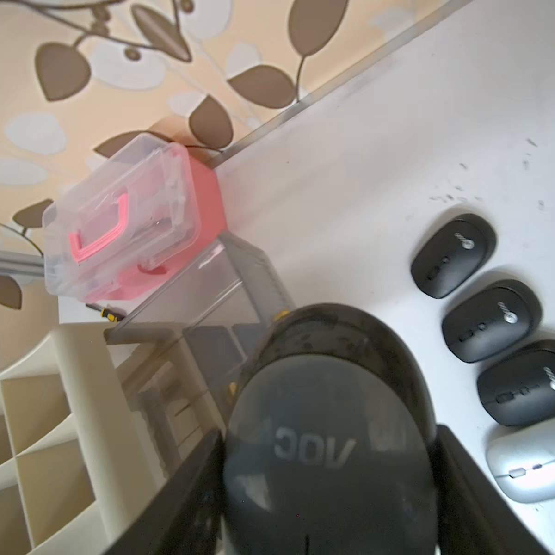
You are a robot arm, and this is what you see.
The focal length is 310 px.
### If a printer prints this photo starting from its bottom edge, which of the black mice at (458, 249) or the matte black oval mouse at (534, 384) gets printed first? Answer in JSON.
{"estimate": "the matte black oval mouse"}

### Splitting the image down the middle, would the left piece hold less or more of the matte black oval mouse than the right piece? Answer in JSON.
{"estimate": "less"}

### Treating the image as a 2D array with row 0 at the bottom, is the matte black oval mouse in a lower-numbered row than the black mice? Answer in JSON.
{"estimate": "yes"}

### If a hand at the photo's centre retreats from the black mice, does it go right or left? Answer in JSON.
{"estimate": "left"}

